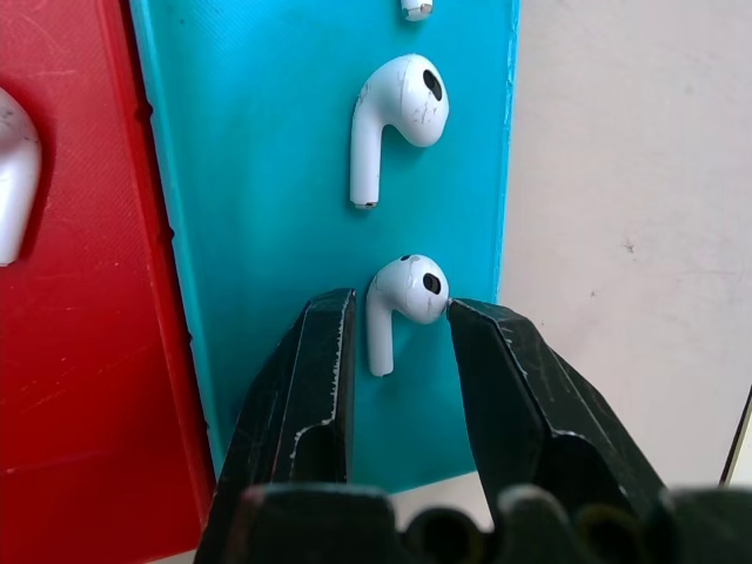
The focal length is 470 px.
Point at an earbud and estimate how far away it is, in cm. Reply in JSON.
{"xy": [400, 306], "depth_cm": 9.4}
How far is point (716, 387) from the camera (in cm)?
17.4
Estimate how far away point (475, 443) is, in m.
0.08
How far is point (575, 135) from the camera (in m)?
0.12
